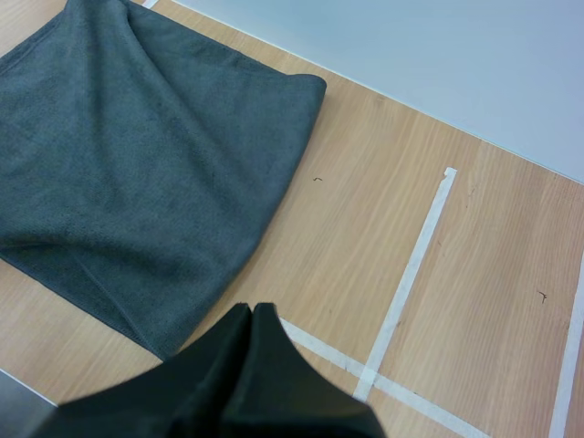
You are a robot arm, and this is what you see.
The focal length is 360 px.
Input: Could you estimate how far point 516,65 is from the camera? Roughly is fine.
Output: About 46 centimeters
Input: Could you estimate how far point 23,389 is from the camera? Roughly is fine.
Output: About 30 centimeters
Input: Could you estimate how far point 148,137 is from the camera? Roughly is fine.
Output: About 39 centimeters
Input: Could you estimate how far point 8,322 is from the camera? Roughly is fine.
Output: About 31 centimeters
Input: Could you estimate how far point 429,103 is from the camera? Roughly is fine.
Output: About 43 centimeters
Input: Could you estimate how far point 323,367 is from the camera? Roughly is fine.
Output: About 31 centimeters
